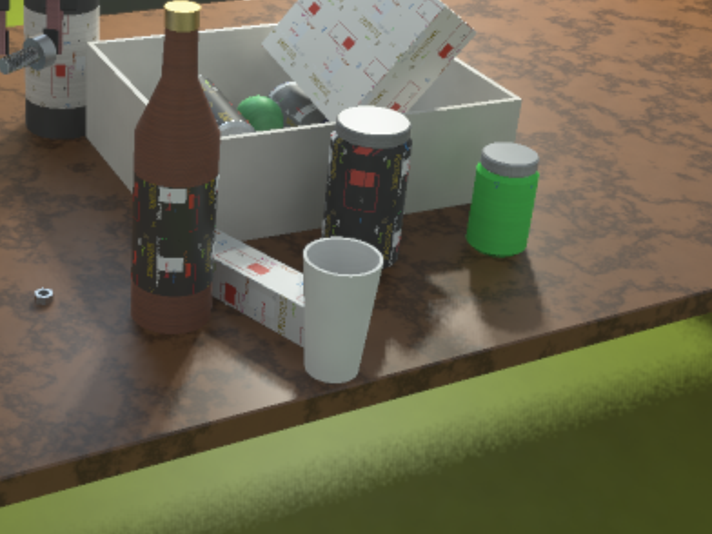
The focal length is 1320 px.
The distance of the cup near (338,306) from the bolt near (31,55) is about 13.9 inches.
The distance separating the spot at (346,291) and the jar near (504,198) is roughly 12.1 inches.
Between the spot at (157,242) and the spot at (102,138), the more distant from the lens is the spot at (102,138).
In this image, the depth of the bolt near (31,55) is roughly 45.3 inches.
